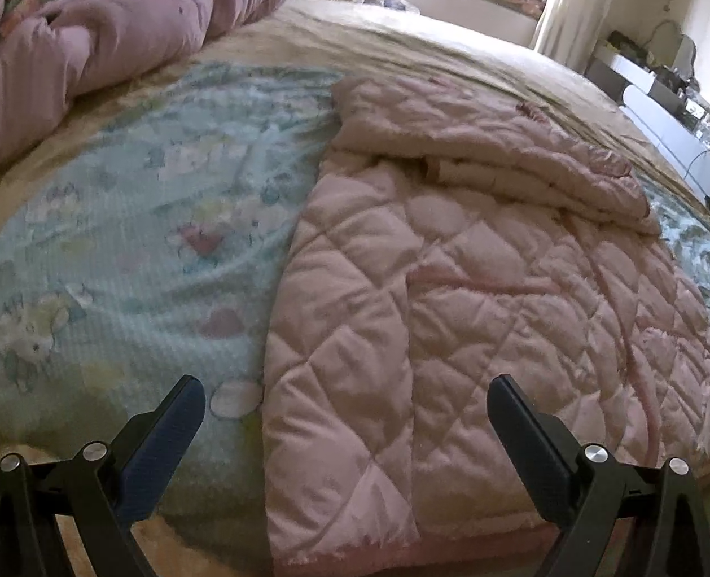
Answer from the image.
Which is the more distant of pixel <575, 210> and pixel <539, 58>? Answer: Pixel <539, 58>.
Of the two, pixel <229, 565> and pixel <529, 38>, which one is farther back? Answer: Pixel <529, 38>.
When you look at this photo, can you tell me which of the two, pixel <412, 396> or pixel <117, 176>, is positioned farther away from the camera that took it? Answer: Pixel <117, 176>.
